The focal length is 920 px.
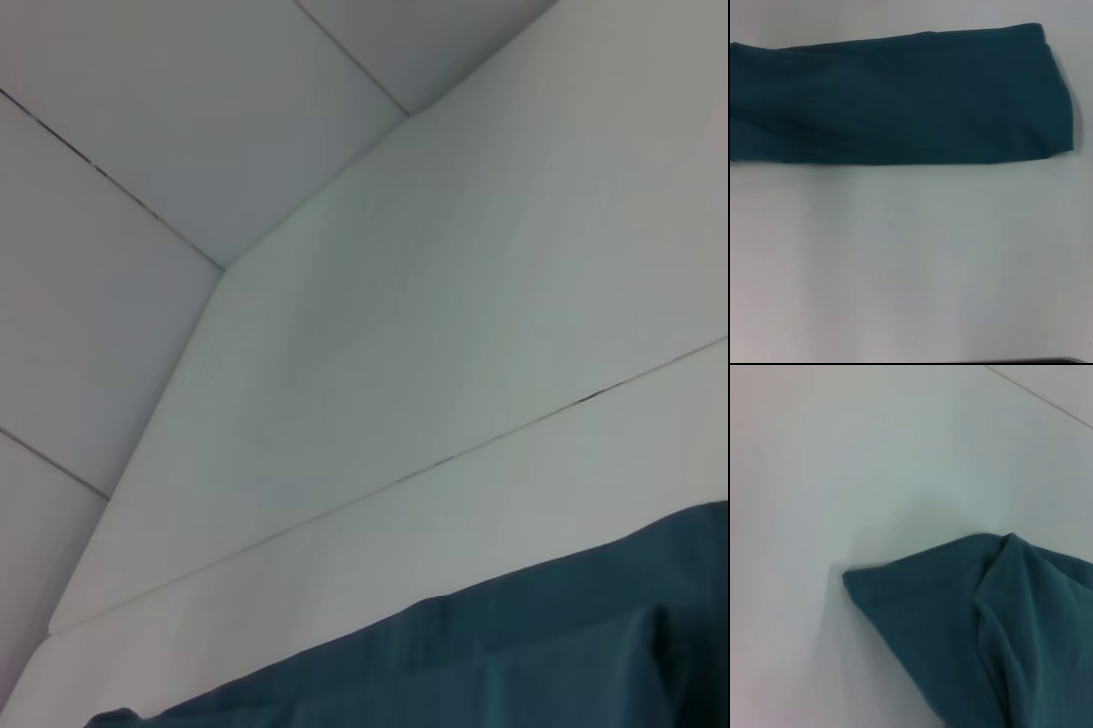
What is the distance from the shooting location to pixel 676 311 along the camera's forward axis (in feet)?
1.599

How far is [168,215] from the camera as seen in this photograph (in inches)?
50.62

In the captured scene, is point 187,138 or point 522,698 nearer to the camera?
point 522,698

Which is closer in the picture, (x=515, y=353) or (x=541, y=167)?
(x=515, y=353)

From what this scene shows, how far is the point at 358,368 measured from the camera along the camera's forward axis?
0.763 meters

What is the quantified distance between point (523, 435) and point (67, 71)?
87.4 centimetres

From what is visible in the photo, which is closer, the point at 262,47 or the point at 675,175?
the point at 675,175

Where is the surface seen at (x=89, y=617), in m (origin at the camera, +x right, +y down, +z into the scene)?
(-0.269, 0.249, 0.898)

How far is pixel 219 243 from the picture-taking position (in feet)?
4.292

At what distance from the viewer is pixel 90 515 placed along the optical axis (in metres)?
1.112

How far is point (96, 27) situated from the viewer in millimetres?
1091

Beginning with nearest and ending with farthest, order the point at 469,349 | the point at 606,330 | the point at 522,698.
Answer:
the point at 522,698, the point at 606,330, the point at 469,349

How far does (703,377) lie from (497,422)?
14.0 centimetres

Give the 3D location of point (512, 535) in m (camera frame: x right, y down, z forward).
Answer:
(0.076, 0.088, 0.477)

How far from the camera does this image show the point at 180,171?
122.0 centimetres

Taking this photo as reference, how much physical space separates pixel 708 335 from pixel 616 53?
382mm

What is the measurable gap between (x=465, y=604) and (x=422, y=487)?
12.0 centimetres

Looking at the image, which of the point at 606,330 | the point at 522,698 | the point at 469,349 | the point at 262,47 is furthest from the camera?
the point at 262,47

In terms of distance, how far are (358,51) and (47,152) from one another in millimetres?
459

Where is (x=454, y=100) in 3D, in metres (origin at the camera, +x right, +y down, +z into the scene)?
(0.098, -0.288, 1.012)

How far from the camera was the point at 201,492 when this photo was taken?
2.860ft

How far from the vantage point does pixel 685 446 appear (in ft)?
1.382

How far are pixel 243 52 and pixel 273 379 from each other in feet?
1.354
